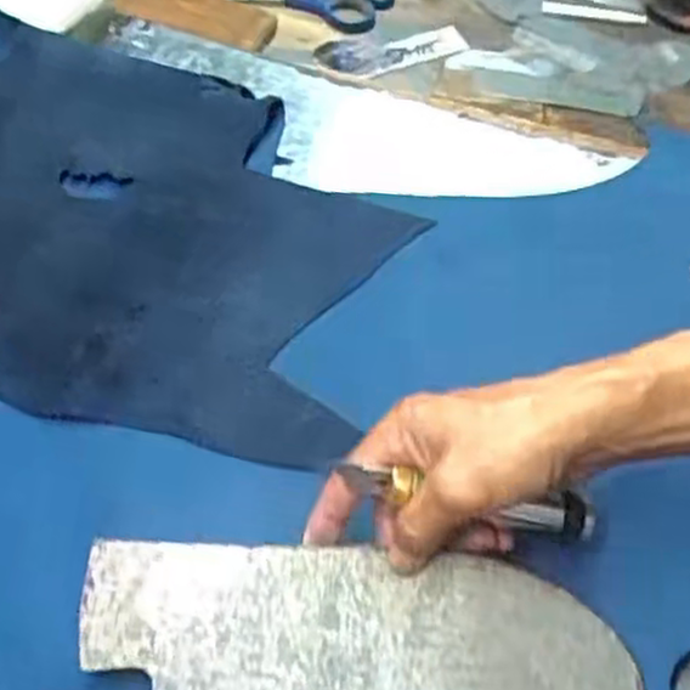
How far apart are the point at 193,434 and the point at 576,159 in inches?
13.26

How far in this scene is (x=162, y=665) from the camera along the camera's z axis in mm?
418

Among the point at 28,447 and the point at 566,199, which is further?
the point at 566,199

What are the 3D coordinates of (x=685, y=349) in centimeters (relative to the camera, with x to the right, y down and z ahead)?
(14.7, 0.2, 38.0)

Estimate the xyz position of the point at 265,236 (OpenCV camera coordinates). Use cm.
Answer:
(-5.3, -7.3, 59.3)

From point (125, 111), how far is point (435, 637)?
0.413 meters

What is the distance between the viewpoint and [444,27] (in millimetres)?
749

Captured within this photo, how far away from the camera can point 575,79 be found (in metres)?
0.717

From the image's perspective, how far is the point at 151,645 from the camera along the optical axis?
0.421 m

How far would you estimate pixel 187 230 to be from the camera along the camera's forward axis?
0.599 m

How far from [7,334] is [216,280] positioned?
0.130 metres

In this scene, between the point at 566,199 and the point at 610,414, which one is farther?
the point at 566,199

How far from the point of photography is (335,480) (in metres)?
0.425

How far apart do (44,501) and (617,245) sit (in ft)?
1.268

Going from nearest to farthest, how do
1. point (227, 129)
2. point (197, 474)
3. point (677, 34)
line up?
point (197, 474), point (227, 129), point (677, 34)

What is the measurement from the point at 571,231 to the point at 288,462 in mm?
250

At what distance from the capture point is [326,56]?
0.734m

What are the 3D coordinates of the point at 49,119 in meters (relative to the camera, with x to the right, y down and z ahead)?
(-0.205, -0.156, 0.616)

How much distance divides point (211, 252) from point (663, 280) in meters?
0.297

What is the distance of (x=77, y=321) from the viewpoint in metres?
0.550

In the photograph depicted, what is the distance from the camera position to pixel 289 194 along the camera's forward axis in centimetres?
61.4

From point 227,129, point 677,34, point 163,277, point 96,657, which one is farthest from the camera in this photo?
point 677,34

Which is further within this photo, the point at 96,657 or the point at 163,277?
the point at 163,277
